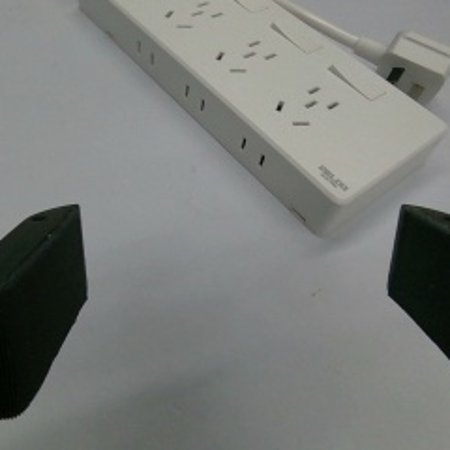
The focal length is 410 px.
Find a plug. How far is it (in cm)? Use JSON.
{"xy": [417, 60], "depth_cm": 21.4}
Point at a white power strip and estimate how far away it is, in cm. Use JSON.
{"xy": [329, 135], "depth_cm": 18.1}
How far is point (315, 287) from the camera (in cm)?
16.7
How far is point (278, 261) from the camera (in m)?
0.172
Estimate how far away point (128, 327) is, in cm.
14.9
